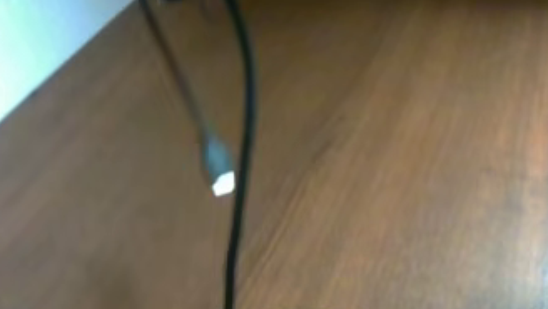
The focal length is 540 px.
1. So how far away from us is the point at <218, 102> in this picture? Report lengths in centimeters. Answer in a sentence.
The distance from the camera to the point at <218, 102> is 72 centimeters.
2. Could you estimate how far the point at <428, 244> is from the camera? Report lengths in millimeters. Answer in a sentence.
The point at <428, 244> lies at roughly 505 millimeters from the camera.
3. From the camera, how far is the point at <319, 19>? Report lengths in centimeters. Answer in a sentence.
The point at <319, 19> has a depth from the camera of 83 centimeters.
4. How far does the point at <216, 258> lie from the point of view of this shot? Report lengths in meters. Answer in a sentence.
Measured from the camera, the point at <216, 258> is 0.54 meters away.
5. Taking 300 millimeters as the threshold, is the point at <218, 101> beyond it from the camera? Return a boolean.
True
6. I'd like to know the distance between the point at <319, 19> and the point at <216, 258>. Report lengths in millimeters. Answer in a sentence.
The real-world distance between the point at <319, 19> and the point at <216, 258> is approximately 436 millimeters.
